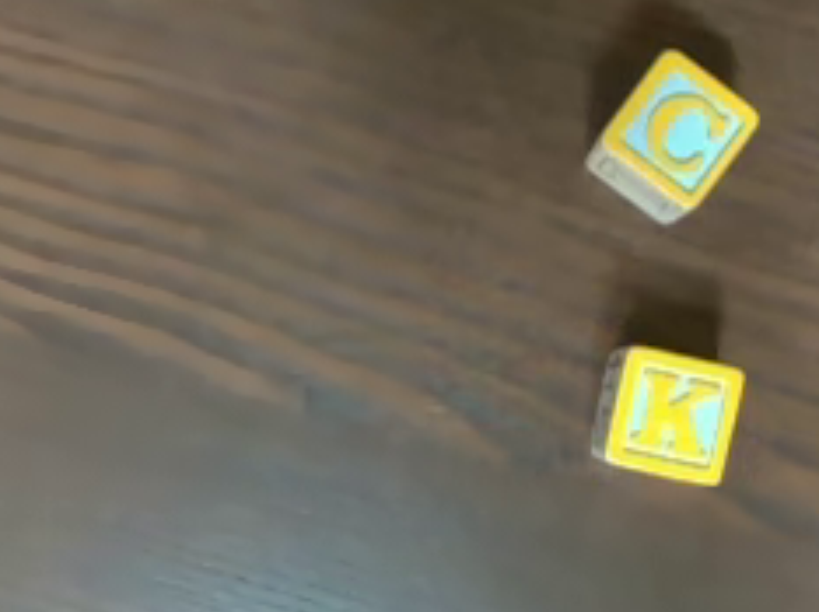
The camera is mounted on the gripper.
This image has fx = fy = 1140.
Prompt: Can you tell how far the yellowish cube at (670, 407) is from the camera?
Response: It's roughly 28.5 cm from the lens.

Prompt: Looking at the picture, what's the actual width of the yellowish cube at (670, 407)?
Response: 3.4 cm wide.

